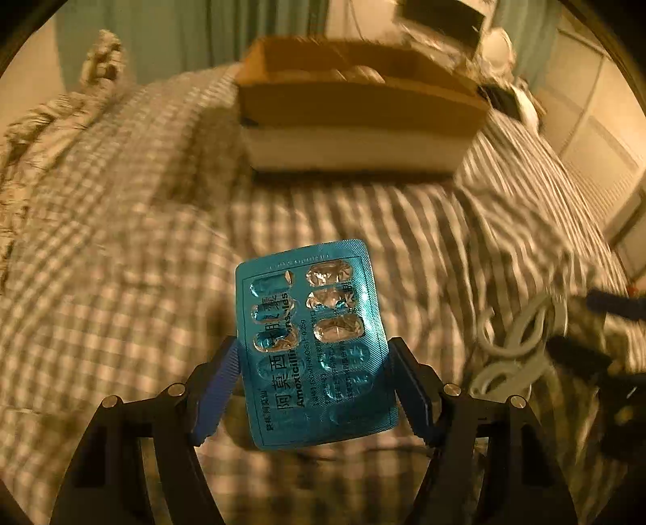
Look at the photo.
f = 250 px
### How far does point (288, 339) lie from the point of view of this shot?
4.3 inches

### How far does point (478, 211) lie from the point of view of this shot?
6.9 inches

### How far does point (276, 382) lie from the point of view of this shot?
4.1 inches

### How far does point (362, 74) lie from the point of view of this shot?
6.1 inches

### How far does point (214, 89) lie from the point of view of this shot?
11.9 inches

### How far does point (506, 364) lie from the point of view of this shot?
4.5 inches

